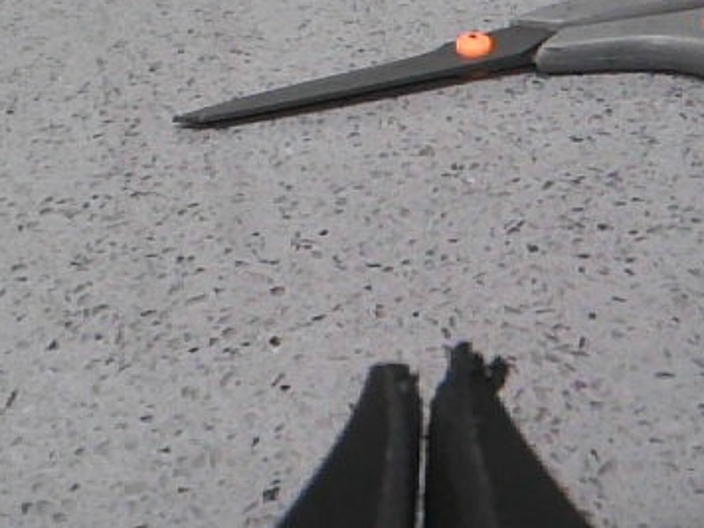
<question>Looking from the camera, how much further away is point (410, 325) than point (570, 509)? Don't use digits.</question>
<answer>four inches</answer>
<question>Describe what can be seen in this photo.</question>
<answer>A pair of scissors with dark blades, grey handles and an orange pivot lies on a speckled grey surface, partly cut off at the right edge. The dark tips of the gripper show at the bottom of the photo. The rest of the surface in view is clear.</answer>
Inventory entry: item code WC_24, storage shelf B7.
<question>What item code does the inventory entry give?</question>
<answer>WC_24</answer>
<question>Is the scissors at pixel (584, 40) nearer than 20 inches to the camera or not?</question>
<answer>yes</answer>
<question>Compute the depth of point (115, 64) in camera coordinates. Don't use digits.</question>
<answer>eleven inches</answer>
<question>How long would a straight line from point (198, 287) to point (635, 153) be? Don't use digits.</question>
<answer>four inches</answer>
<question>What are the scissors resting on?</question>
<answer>A speckled grey surface</answer>
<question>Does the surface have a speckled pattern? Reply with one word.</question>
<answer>Yes</answer>
